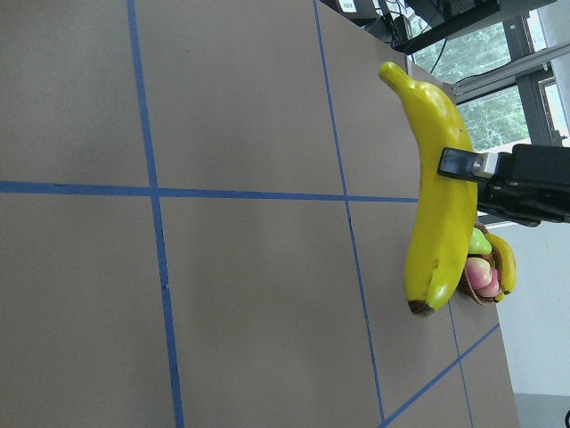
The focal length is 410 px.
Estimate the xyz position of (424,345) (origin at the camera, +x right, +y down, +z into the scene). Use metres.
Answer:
(0.298, 0.277, 0.884)

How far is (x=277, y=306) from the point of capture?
56.4 centimetres

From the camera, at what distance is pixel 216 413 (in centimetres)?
46.0

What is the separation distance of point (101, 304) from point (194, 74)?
0.303 metres

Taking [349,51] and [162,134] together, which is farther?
[349,51]

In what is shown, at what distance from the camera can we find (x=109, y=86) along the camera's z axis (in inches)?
17.01

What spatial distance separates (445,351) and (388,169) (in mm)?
446

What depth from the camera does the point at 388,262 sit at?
0.831 metres

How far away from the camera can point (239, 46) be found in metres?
0.603

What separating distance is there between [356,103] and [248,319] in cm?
52.7

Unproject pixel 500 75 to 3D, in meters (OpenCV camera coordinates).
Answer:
(0.681, -0.442, 1.300)

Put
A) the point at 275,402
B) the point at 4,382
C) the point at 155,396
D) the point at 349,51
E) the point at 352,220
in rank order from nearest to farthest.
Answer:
the point at 4,382 < the point at 155,396 < the point at 275,402 < the point at 352,220 < the point at 349,51

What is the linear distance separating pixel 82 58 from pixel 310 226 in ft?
1.259

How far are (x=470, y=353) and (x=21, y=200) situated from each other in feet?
3.558

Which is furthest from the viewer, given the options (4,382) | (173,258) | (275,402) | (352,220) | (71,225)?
(352,220)

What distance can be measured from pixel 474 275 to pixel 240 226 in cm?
78.0

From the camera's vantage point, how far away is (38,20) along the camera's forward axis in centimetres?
38.9

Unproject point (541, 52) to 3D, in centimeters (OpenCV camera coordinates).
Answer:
(76.9, -49.1, 123.6)

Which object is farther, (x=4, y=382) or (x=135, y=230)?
(x=135, y=230)

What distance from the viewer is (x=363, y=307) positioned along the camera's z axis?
2.396 feet

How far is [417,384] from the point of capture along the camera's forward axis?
828 mm

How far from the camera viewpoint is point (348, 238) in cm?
73.3

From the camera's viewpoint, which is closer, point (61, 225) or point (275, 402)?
point (61, 225)
